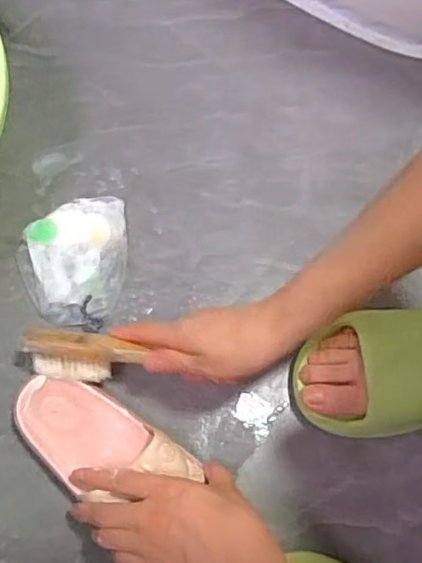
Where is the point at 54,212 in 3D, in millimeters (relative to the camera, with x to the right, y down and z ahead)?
(-162, -70, 581)

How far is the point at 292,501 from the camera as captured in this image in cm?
52.3

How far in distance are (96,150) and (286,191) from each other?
0.682 feet

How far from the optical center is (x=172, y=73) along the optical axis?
680 millimetres

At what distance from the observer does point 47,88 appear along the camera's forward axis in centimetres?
65.1

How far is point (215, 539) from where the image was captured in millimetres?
392

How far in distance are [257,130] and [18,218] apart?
0.28 meters

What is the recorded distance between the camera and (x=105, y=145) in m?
0.64

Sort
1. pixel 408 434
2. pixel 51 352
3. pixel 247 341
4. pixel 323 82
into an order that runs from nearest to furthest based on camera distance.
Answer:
pixel 247 341
pixel 51 352
pixel 408 434
pixel 323 82

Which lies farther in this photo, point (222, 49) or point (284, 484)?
point (222, 49)

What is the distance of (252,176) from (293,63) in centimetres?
15.2

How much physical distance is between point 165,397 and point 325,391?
145 millimetres

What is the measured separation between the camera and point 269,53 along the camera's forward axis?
0.70 metres

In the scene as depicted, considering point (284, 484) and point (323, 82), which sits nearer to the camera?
point (284, 484)

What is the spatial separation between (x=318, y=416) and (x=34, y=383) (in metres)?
0.26

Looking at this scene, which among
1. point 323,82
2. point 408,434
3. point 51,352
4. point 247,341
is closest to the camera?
point 247,341

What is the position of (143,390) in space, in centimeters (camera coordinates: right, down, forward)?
(-6.7, 10.5, 54.4)

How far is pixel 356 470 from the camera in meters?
0.54

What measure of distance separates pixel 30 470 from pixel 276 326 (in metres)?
0.26

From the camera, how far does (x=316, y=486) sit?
530mm

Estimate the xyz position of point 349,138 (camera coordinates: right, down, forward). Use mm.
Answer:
(143, -151, 665)

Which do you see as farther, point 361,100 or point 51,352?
point 361,100

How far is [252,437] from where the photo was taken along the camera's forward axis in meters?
0.54
